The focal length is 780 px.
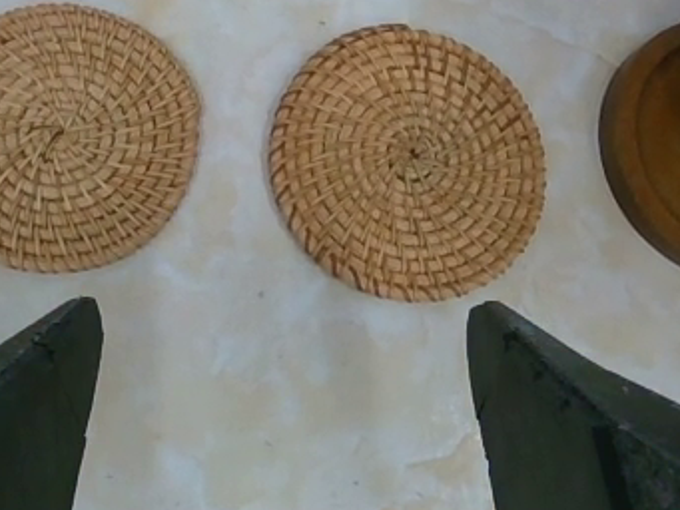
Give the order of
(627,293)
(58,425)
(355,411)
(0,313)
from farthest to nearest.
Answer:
(627,293)
(355,411)
(0,313)
(58,425)

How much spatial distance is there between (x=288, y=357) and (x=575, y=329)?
11.1cm

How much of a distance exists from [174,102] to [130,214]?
4.5 centimetres

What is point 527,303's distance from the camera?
0.300 meters

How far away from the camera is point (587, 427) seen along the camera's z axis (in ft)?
0.307

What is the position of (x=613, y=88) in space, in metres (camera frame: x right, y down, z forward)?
(0.110, -0.067, 0.319)

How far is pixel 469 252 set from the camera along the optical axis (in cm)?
29.3

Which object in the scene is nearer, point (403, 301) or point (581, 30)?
point (403, 301)

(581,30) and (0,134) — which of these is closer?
(0,134)

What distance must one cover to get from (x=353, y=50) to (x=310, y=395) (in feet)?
0.427

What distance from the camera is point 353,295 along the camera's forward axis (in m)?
0.285

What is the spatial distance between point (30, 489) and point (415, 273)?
194 mm

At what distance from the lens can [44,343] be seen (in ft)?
0.383

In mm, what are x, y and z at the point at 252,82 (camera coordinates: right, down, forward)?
(-33, -65, 291)

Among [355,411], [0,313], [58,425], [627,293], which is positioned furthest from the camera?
[627,293]

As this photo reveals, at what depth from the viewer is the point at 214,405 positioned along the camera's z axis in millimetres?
267

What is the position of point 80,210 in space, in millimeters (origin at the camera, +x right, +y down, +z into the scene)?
(-90, -16, 263)

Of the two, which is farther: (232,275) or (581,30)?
(581,30)

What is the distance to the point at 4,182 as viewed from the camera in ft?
0.852

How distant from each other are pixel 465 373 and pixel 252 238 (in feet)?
0.301

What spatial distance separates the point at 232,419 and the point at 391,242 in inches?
3.34

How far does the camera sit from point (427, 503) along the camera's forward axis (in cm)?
27.8

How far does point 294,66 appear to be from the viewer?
0.296m
